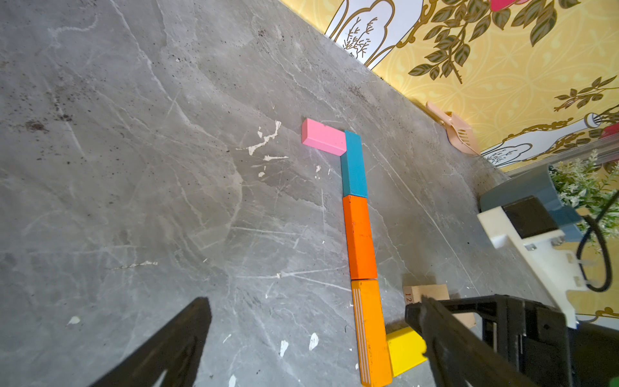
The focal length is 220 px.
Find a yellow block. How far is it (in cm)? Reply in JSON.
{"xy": [405, 342], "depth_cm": 23.2}
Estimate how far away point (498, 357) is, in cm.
6.3
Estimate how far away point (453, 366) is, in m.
0.077
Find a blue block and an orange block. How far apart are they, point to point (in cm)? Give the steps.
Blue block: at (353, 167), depth ≈ 28.2 cm
Orange block: at (362, 258), depth ≈ 24.1 cm
Difference across the image ≈ 9.9 cm
Depth difference = 28.2 - 24.1 = 4.1 cm
Total distance = √(difference across the image² + depth difference²) = √(9.9² + 4.1²) = 10.7 cm
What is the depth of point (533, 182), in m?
0.389
